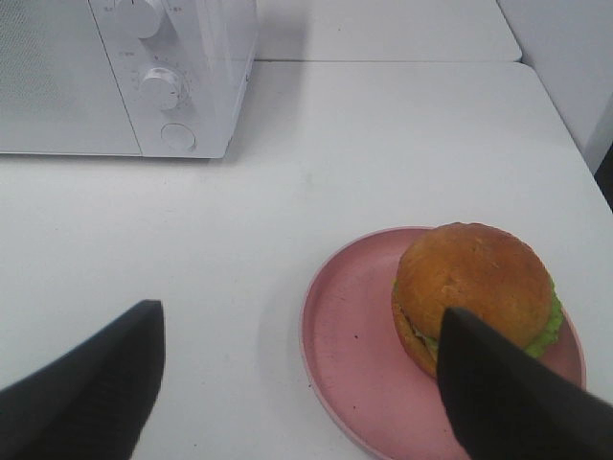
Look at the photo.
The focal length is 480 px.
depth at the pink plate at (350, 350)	0.379 m
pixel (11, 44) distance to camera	0.442 m
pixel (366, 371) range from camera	0.367 m
